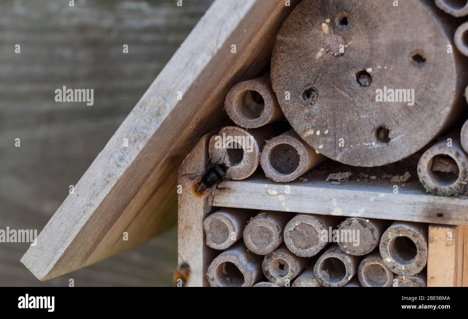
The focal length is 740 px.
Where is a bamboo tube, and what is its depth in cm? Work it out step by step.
Position in the image: (288, 157)
Endpoints: (260, 160), (325, 157)
Apparent size = sqrt((325 - 260)^2 + (160 - 157)^2) = 65 px
Physical size: about 1.9 cm
Distance from the camera = focal length * physical size / apparent size = 740 * 1.9 / 65 = 21.6 cm
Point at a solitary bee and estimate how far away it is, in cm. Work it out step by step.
Position in the image: (207, 181)
Endpoints: (197, 196), (227, 153)
Apparent size = sqrt((227 - 197)^2 + (196 - 153)^2) = 52 px
Physical size: about 1.5 cm
Distance from the camera = focal length * physical size / apparent size = 740 * 1.5 / 52 = 21.3 cm
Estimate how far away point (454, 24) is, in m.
0.19
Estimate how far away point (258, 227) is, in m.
0.22
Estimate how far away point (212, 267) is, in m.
0.22
